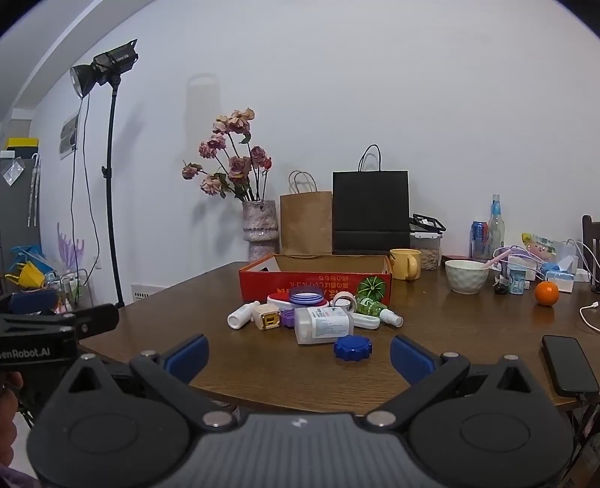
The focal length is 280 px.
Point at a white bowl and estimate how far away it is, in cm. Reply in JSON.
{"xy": [467, 277], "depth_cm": 57.6}
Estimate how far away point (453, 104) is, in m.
0.791
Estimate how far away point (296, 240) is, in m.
1.024
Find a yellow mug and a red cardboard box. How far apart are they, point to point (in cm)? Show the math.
Yellow mug: at (405, 259), depth ≈ 74.8 cm
Red cardboard box: at (273, 273), depth ≈ 60.0 cm
Gap across the image ≈ 35.2 cm
Depth gap = 74.8 − 60.0 = 14.8 cm
Straight-line distance = √(gap across the image² + depth gap²) = √(35.2² + 14.8²) = 38.2 cm
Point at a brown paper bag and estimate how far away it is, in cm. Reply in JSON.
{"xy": [305, 229], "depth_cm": 100.2}
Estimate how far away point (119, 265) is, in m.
1.449
